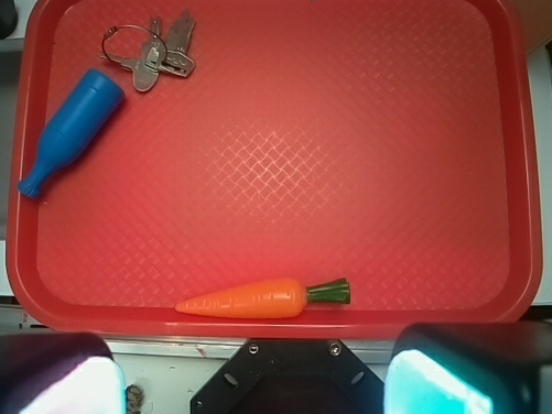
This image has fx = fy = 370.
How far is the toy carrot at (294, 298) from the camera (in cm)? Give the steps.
Physical size ≈ 12.5 cm
Edges: (192, 298), (350, 298)
Size in pixels = 350 − 192 = 158 px
Distance = focal length × physical size / size in pixels = 370 × 12.5 / 158 = 29.3 cm
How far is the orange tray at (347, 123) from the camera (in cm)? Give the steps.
Physical size ≈ 44.0 cm
Edges: (15, 142), (535, 153)
Size in pixels = √((535 − 15)² + (153 − 142)²) = 520 px
Distance = focal length × physical size / size in pixels = 370 × 44.0 / 520 = 31.3 cm
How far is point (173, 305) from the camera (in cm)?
29.8
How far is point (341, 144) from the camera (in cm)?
30.7
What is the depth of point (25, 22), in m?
0.333
